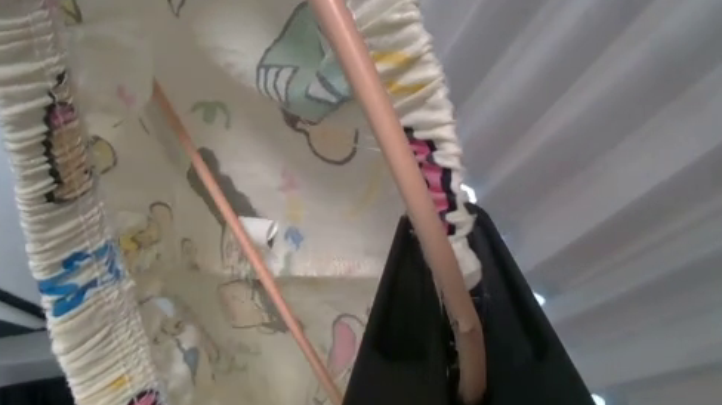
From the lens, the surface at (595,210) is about 116.9 cm away.
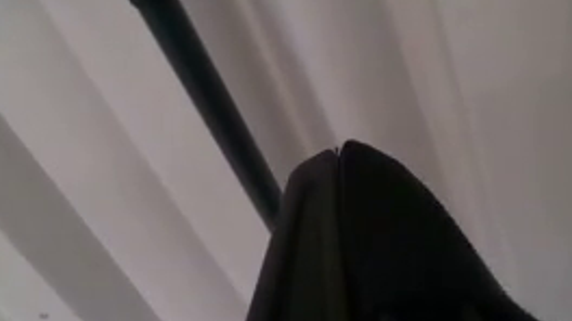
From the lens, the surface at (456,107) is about 96.1 cm away.
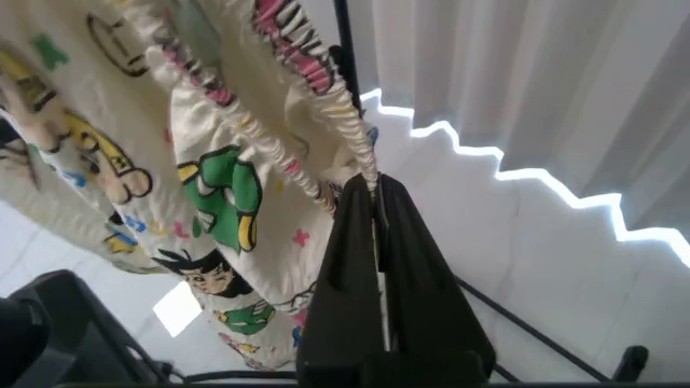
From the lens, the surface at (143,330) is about 110.6 cm away.
